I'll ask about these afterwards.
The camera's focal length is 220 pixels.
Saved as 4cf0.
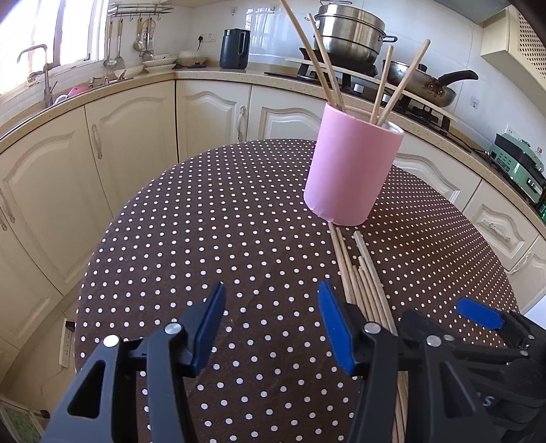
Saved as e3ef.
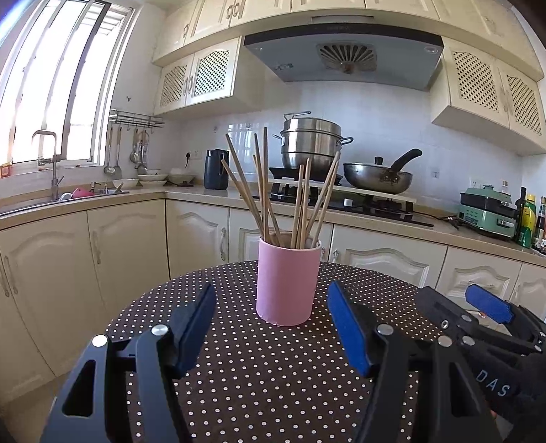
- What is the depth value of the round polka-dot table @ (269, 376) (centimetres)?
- 18.2 cm
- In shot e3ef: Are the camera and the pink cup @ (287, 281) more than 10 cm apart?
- yes
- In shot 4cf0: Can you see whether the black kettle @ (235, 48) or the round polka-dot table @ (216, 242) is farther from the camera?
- the black kettle
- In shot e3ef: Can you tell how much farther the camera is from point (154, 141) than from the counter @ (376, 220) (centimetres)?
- 77.5 cm
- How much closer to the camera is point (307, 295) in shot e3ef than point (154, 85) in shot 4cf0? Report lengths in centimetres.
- 41.1 cm
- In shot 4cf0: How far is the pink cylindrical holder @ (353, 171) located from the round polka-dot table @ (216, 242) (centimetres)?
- 13.8 cm
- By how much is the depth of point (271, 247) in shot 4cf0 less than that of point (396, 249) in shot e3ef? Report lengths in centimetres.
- 43.4 cm
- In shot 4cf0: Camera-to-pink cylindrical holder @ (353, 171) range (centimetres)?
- 18.8 cm
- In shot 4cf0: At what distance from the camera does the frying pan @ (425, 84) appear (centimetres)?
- 48.9 cm
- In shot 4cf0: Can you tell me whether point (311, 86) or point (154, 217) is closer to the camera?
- point (154, 217)
